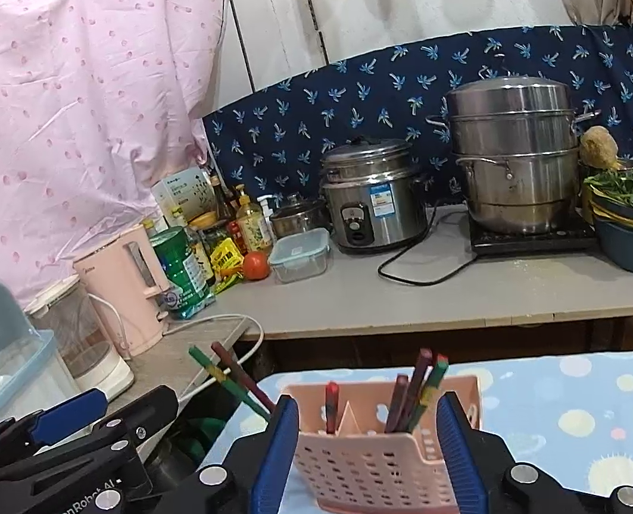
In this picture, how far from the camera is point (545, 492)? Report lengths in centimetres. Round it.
about 6 centimetres
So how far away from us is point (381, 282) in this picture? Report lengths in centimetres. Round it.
about 76 centimetres
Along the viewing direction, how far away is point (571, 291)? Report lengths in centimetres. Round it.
about 52 centimetres
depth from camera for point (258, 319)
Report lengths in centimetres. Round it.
about 76 centimetres
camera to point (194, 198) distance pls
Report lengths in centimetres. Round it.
about 119 centimetres
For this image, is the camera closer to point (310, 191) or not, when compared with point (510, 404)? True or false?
false
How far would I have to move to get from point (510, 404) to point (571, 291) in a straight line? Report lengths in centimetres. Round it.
about 27 centimetres
